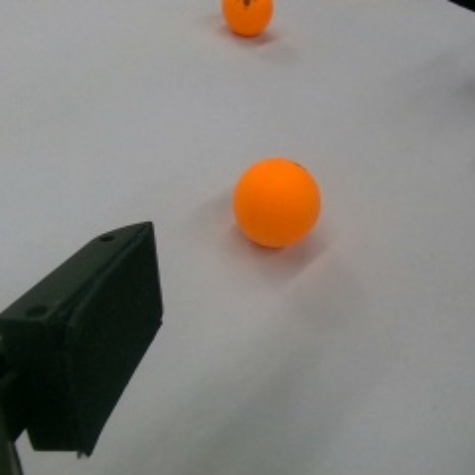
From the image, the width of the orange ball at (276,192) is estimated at 38 mm.
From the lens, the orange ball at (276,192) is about 185 mm away.
